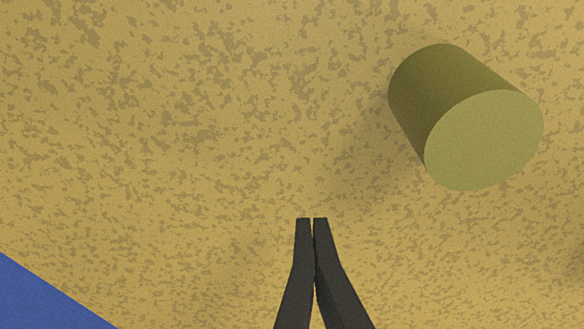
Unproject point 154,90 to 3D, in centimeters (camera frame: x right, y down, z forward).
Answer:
(-5.4, -2.9, 14.9)

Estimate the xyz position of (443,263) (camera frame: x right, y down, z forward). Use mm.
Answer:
(87, 56, 216)

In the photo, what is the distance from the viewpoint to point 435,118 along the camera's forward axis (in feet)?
0.374

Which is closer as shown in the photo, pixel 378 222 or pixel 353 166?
pixel 353 166

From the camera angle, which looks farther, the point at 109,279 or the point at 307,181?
the point at 109,279

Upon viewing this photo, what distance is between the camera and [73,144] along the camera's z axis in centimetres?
16.1

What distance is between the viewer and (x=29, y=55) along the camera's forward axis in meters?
0.139

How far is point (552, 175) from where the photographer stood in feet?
0.602

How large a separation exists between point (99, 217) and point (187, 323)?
0.094 m

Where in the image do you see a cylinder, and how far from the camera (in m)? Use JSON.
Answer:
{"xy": [463, 118], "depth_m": 0.112}

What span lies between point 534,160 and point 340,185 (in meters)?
0.091

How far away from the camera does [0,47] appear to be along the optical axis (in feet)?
0.449

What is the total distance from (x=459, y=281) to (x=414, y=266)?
0.111 ft

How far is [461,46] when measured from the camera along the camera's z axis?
0.477 ft

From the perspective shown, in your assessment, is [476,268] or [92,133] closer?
[92,133]

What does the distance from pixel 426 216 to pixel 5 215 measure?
20.6 cm

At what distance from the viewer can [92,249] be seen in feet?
0.643

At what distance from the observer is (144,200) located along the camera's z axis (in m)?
0.179
